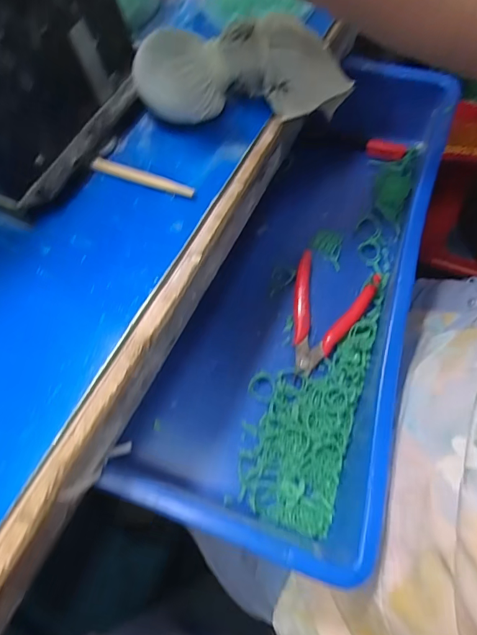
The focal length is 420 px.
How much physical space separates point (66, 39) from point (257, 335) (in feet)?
0.860

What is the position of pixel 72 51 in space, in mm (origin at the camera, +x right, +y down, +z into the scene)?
(-105, -169, 266)

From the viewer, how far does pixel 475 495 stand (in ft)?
0.674

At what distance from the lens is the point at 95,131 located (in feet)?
0.969

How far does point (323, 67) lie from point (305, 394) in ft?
0.825

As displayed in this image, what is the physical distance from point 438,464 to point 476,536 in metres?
0.067

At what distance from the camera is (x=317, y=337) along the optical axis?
1.261 ft

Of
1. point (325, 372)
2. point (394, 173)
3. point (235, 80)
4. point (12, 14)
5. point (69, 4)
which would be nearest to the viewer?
point (12, 14)

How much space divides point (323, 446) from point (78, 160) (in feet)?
0.938

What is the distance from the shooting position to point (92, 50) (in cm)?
27.8

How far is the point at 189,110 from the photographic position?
287mm

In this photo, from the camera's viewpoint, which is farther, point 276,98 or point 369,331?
point 369,331

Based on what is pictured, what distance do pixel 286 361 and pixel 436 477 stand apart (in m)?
0.161

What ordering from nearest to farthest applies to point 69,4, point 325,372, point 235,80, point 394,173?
point 69,4
point 235,80
point 325,372
point 394,173

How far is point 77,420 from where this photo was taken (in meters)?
0.225

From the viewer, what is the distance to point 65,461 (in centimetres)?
21.8

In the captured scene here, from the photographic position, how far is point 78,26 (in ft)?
0.856

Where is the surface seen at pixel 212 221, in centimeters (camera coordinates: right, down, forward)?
(-1.6, -6.2, 26.9)

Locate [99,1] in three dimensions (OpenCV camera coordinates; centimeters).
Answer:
(-8.8, -20.1, 26.5)

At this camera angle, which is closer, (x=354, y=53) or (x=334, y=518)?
(x=334, y=518)

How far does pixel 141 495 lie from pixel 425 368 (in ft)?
0.731

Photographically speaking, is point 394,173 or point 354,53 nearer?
point 354,53

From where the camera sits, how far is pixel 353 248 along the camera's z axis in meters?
0.412
